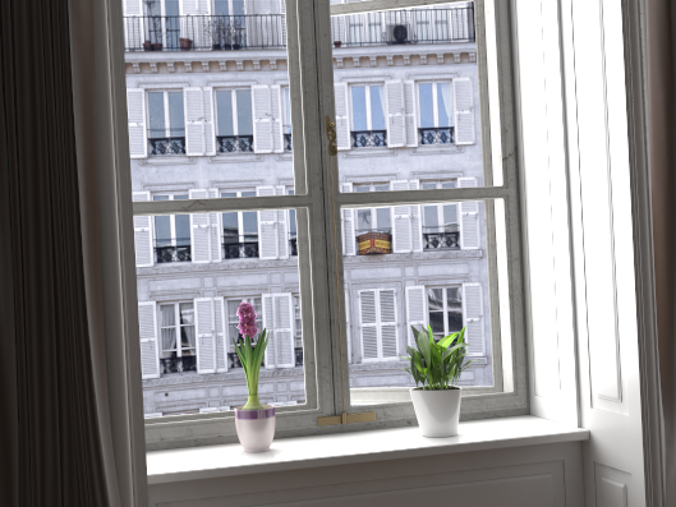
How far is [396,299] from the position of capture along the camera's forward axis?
687 centimetres

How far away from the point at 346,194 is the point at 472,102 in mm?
3245

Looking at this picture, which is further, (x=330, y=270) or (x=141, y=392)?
(x=330, y=270)

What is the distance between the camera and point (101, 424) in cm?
281

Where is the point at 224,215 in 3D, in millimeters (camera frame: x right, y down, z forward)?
(-674, -227, 6650)

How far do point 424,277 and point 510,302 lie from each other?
9.40 feet

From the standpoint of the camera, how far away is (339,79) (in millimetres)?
6815

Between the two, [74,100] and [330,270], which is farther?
[330,270]

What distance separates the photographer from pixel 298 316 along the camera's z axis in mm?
6766

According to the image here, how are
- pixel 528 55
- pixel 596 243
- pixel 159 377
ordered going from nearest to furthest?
pixel 596 243
pixel 528 55
pixel 159 377

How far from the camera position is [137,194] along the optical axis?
21.3 ft

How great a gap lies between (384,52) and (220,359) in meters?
2.09

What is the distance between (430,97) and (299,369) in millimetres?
1821

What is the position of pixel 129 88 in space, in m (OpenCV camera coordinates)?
(-1.21, -0.95, 6.47)

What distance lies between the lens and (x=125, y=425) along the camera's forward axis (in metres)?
2.90

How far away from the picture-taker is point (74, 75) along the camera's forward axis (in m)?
2.81

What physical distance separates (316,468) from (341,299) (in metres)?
0.62

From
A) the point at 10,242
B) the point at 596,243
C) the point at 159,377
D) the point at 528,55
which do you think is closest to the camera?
the point at 10,242

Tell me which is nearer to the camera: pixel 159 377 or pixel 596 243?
pixel 596 243

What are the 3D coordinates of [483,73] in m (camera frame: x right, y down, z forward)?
(0.53, -0.66, 4.17)

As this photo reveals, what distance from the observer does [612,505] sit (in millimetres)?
3598

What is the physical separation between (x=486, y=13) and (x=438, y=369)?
1.34 meters

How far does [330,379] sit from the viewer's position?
3820mm
